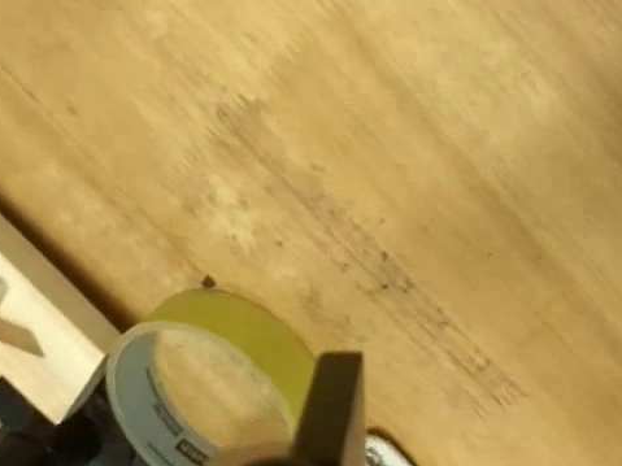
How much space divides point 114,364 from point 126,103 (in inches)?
3.84

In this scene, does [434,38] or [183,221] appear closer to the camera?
[434,38]

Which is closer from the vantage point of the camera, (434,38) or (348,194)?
(434,38)

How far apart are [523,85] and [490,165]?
27 mm

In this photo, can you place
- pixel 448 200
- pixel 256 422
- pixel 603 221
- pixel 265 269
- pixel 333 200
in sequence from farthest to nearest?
1. pixel 256 422
2. pixel 265 269
3. pixel 333 200
4. pixel 448 200
5. pixel 603 221

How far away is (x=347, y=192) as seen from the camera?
305mm

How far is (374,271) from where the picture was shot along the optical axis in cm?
31.4

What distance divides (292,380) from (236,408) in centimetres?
5.1

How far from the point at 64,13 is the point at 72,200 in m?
0.073

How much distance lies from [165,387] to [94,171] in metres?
0.093

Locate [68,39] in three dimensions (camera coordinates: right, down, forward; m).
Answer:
(-0.080, -0.065, 0.334)

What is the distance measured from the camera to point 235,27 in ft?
0.980

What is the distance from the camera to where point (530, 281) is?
0.286 metres

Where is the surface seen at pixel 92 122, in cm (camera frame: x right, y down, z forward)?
(-7.5, -3.8, 34.6)

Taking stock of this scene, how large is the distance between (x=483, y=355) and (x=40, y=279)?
168 mm

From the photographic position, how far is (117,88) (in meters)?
0.333

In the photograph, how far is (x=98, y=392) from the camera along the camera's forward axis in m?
0.395

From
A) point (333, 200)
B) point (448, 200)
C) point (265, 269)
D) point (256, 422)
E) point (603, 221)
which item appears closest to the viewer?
point (603, 221)

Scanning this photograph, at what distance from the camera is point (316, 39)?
0.286m

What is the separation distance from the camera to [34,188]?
0.376 metres

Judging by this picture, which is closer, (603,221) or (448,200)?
(603,221)

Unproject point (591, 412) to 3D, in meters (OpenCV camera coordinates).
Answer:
(0.090, 0.058, 0.296)

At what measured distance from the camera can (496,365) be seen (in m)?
0.306
